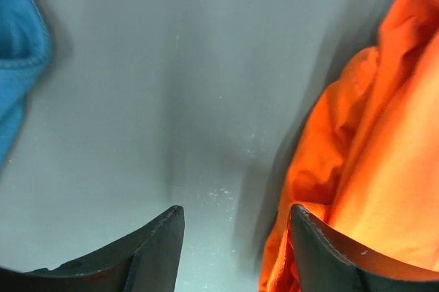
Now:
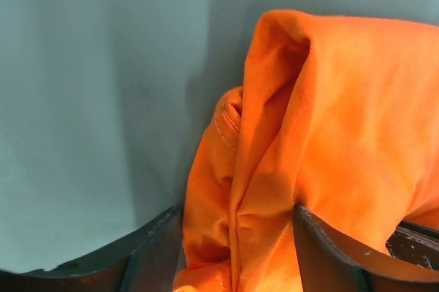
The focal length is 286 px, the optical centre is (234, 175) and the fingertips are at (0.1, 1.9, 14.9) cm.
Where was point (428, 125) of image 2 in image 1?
out of view
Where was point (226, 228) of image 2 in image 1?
[336, 176]
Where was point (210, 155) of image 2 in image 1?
[331, 107]
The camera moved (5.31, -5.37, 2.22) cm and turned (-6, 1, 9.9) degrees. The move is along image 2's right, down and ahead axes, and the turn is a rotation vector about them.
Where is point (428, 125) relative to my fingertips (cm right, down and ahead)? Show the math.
Same point in image 1: out of view, so can't triangulate
Depth ≈ 14.7 cm
Right of the camera = (x - centre x) · depth / focal length = (428 - 234) · 14.7 / 286 = 10.0 cm
Down from the camera = (y - centre y) · depth / focal length = (125 - 175) · 14.7 / 286 = -2.6 cm
From the fingertips = (right, down, depth) - fingertips = (10.0, -2.6, 14.7) - (0.1, 1.9, 14.9) = (9.9, -4.5, -0.2) cm
If I closed now, would that point be between the fingertips? no
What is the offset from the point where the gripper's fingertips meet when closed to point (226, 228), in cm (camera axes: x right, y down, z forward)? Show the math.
Same point in image 1: (336, 176)
Lens distortion: small
With the camera's turn undone = (336, 176) rotated by (6, -1, -9.9) degrees = (327, 129)
Shift in x = 327 - 226 = 101 px
Pixels from centre = 327 - 234 = 93 px
Depth = (focal length · move right - pixels from centre · move ahead) / shift = (286 · 5.31 - 93 · 2.22) / 101 = (1518.66 - 206.46) / 101 = 1312.2 / 101 = 13.0 cm
Right of the camera = (x - centre x) · depth / focal length = (226 - 234) · 13.0 / 286 = -0.4 cm
Down from the camera = (y - centre y) · depth / focal length = (228 - 175) · 13.0 / 286 = 2.4 cm
From the fingertips = (right, down, depth) - fingertips = (-0.4, 2.4, 13.0) - (0.1, 1.9, 14.9) = (-0.5, 0.5, -1.9) cm
If I closed now, would that point be between the fingertips? maybe
